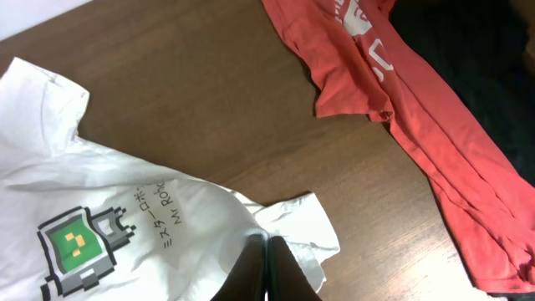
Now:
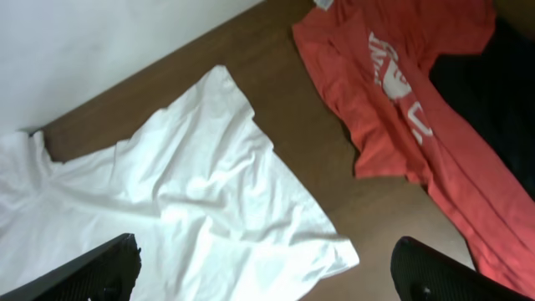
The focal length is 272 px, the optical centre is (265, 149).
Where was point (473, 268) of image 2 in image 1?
[437, 208]
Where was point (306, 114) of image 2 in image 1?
[264, 55]
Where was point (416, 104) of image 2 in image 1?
[377, 40]
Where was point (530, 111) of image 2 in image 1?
[482, 54]
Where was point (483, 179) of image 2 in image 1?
[443, 115]
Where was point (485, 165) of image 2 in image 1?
[444, 102]
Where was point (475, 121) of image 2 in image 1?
[433, 61]
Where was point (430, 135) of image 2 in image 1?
[391, 70]
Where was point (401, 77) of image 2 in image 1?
[362, 15]
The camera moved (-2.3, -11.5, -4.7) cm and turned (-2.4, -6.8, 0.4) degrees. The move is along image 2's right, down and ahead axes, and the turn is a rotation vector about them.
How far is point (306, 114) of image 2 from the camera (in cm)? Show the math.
Same point in image 1: (264, 55)
Lens distortion: small
With the camera's turn undone = (264, 55) rotated by (2.4, 6.8, -0.4) degrees = (296, 41)
Shift in y = 41 - 114 = -73 px
Pixels from centre = 41 - 149 = -108 px
Depth = (focal length · move down - pixels from centre · move ahead) / shift = (272 · (-11.5) - (-108) · (-4.7)) / (-73) = (-3128 - 507.6) / (-73) = -3635.6 / (-73) = 49.8 cm
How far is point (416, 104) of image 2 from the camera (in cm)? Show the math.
Same point in image 1: (377, 40)
Lens distortion: small
With the camera's turn undone = (377, 40) rotated by (2.4, 6.8, -0.4) degrees = (419, 19)
Shift in y = 19 - 104 = -85 px
Pixels from centre = 19 - 149 = -130 px
Depth = (focal length · move down - pixels from centre · move ahead) / shift = (272 · (-11.5) - (-130) · (-4.7)) / (-85) = (-3128 - 611) / (-85) = -3739 / (-85) = 44.0 cm
